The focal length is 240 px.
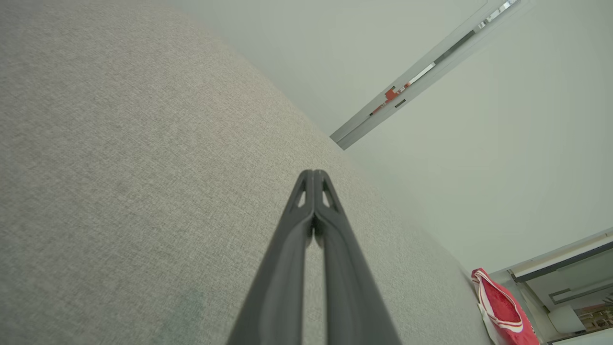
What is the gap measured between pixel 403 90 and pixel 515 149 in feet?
1.41

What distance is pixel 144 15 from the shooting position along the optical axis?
0.29m

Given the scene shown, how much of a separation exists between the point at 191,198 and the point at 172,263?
0.05 m

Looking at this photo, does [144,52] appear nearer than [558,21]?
Yes

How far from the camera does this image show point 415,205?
35.98 inches

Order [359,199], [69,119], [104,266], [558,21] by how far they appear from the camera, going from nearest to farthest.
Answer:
[104,266]
[69,119]
[359,199]
[558,21]

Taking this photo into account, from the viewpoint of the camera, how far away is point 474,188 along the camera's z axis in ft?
2.73

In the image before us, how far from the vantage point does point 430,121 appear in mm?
725

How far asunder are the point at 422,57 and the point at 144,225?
0.72 metres

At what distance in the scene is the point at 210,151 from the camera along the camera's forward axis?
0.739ft

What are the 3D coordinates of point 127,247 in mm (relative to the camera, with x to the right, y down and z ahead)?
(-112, 52, 143)

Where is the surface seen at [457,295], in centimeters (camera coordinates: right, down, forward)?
(30.0, 26.0, 44.9)

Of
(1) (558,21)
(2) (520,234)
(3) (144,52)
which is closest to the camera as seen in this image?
(3) (144,52)

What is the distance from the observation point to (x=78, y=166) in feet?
0.48

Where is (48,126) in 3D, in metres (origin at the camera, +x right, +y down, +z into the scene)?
(-0.171, -0.026, 0.146)

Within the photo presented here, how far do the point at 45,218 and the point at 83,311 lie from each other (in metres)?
0.06

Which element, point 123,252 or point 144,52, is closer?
point 123,252

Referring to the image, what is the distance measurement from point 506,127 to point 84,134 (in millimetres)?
951

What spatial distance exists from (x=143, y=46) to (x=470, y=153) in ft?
2.92

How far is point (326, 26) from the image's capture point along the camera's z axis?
0.62 metres

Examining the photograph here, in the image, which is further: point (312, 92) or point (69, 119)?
point (312, 92)

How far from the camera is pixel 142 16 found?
290 mm

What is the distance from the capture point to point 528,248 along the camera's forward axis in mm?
955
